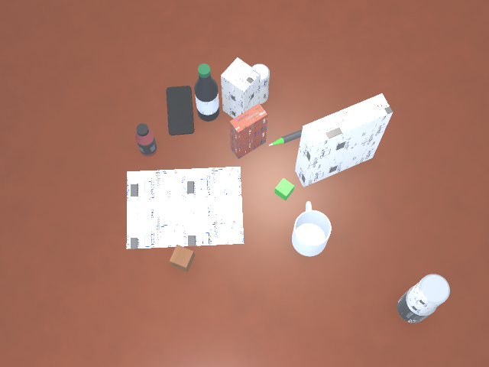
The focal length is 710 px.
I'm checking: the cube at x=182, y=258 further than 0.9 metres from the camera?
Yes.
what's the real distance the cube at x=182, y=258 to the surface at x=483, y=29
1.07 metres.
closer one? the can at x=429, y=293 / the bottle at x=146, y=140
The can.
depth from camera for the box at x=341, y=139
1.64 metres.
